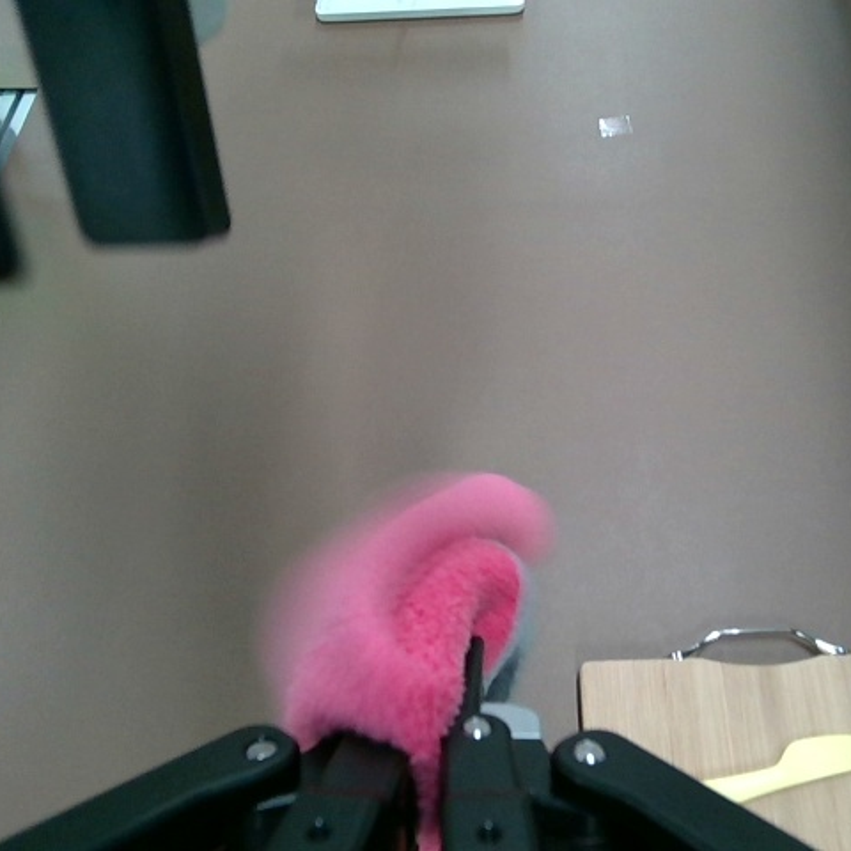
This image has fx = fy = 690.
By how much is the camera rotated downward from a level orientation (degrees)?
62

